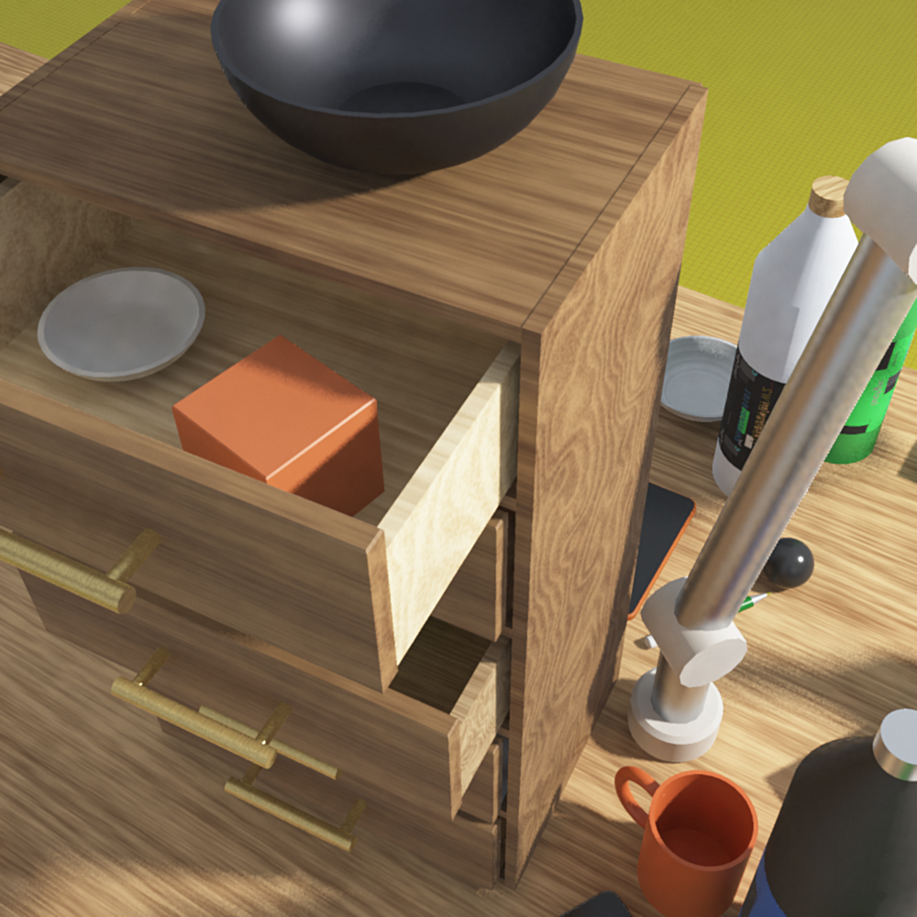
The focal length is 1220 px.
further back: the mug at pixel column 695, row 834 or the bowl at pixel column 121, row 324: the mug
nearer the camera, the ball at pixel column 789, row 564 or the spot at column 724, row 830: the spot at column 724, row 830
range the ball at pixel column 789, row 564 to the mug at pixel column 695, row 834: 240 millimeters
